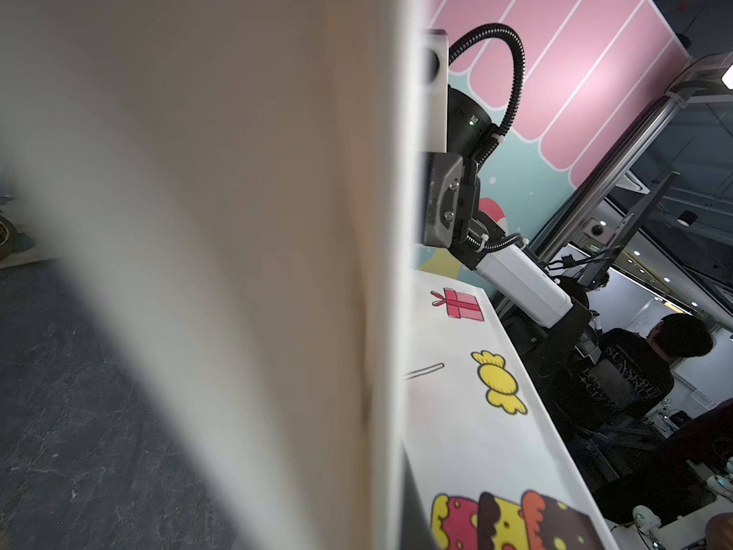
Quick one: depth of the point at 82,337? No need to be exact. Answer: 0.47 metres
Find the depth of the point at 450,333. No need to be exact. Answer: 0.18 metres
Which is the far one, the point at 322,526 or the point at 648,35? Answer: the point at 648,35
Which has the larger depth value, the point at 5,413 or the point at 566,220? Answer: the point at 566,220
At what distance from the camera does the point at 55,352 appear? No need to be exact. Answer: 0.43 metres
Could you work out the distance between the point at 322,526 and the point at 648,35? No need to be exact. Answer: 0.89 metres
